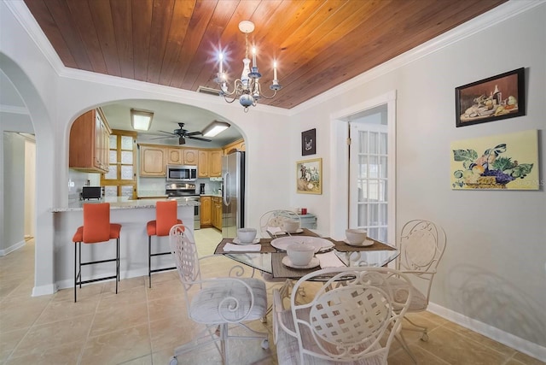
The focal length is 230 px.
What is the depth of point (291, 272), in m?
1.256
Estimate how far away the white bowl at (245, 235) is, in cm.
177.5
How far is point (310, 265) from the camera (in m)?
1.336
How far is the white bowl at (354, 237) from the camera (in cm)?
172.6
